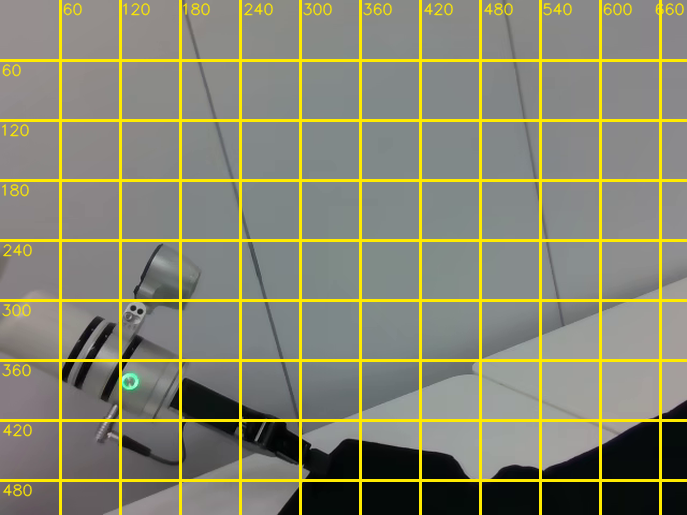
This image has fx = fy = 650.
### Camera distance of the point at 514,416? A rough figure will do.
67 centimeters.

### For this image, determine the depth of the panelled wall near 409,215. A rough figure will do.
84 centimeters.

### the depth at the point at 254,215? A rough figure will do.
78 centimeters.

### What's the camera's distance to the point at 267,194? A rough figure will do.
78 centimeters.

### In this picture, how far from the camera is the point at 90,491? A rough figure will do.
76 centimeters.

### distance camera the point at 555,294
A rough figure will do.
92 centimeters.

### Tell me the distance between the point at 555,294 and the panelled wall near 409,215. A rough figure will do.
25 centimeters.

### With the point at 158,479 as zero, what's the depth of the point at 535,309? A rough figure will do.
14 centimeters.

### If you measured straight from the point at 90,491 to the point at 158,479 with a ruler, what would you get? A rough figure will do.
8 centimeters.

